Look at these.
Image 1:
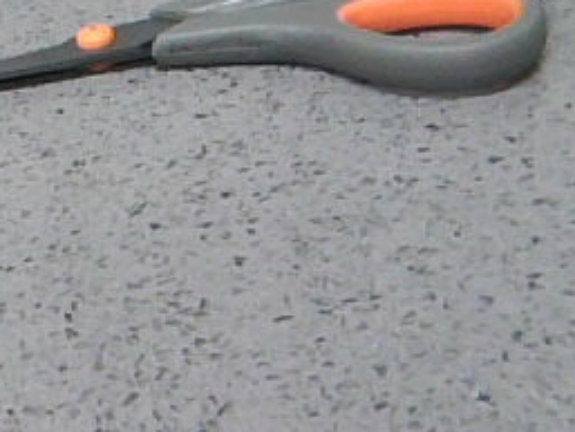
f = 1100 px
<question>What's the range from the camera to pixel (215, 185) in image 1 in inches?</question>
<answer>9.4 in.</answer>
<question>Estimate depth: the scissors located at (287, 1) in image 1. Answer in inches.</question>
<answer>11.6 in.</answer>
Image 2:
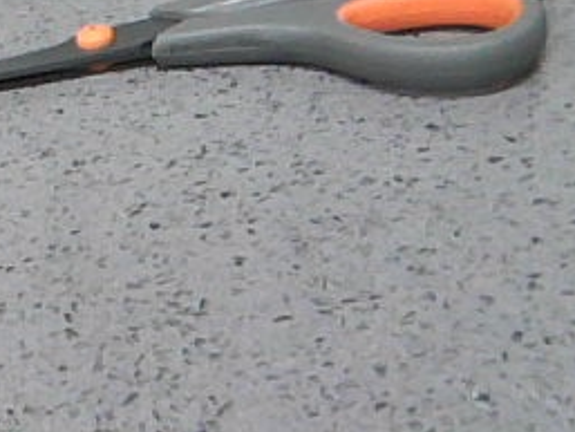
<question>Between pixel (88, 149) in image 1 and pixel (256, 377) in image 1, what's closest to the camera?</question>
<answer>Pixel (256, 377) in image 1.</answer>
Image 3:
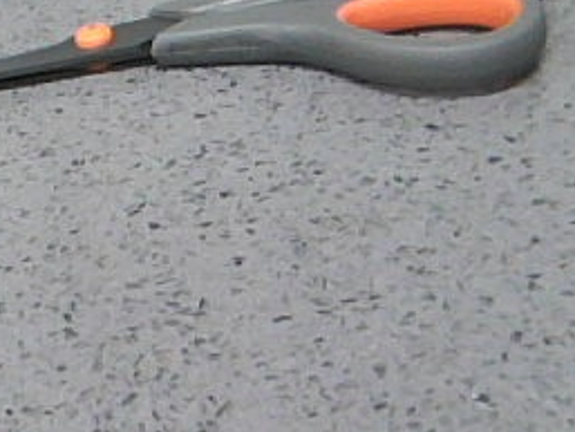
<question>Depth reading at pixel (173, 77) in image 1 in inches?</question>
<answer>11.1 in.</answer>
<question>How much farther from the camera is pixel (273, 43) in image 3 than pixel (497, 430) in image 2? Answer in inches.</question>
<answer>3.9 in.</answer>
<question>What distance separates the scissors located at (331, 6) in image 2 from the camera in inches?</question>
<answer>11.1 in.</answer>
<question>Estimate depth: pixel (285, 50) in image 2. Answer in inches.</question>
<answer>10.9 in.</answer>
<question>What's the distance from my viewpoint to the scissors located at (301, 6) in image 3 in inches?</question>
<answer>11.2 in.</answer>
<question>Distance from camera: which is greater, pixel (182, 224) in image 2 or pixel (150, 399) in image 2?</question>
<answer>Pixel (182, 224) in image 2.</answer>
